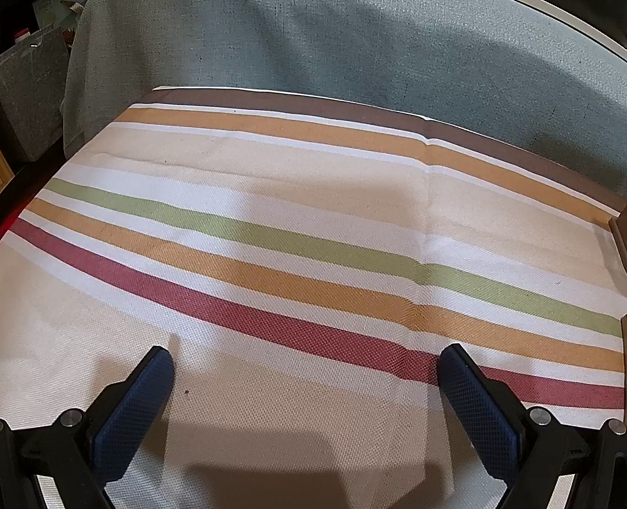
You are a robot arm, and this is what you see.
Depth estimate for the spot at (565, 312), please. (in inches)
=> 4.9
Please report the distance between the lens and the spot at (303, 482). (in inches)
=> 3.4
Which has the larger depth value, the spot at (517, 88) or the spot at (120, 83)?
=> spot at (120, 83)
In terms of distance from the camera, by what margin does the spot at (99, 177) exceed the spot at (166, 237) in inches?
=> 1.3
